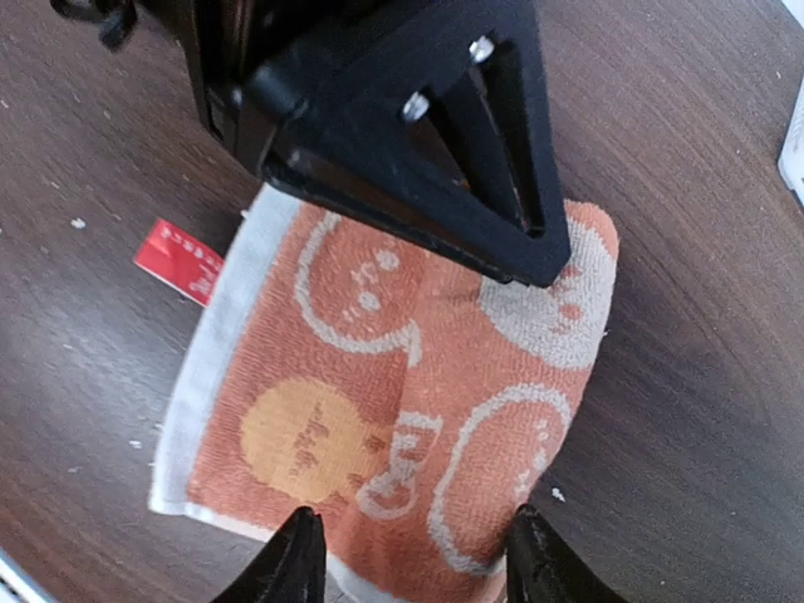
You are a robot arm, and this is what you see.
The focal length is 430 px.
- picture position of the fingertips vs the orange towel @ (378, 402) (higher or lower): lower
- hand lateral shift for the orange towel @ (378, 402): 0.011 meters left
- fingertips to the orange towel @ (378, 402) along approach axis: 0.046 meters
